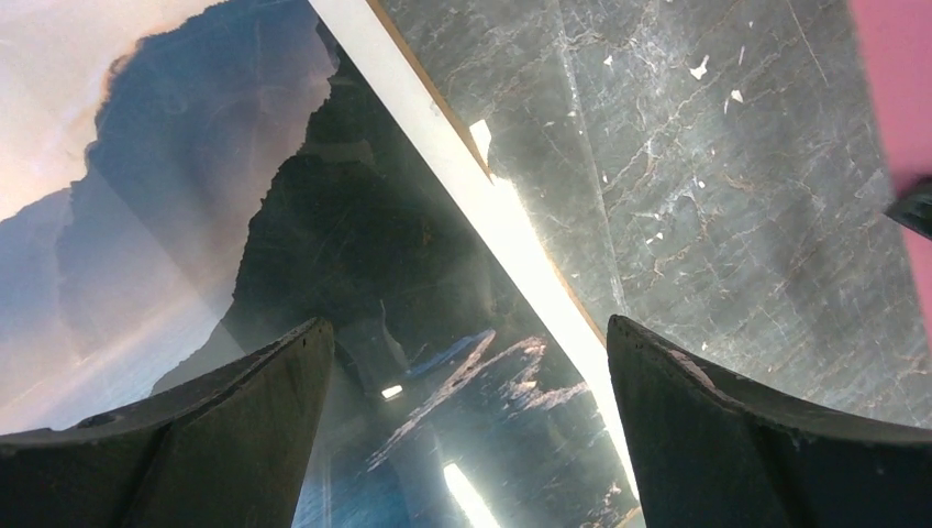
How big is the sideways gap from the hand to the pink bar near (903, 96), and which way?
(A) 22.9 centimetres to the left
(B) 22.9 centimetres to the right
B
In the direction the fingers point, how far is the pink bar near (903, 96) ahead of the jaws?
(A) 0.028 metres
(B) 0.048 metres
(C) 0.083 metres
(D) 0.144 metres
D
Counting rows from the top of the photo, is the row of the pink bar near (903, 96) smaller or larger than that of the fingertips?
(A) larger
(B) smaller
B
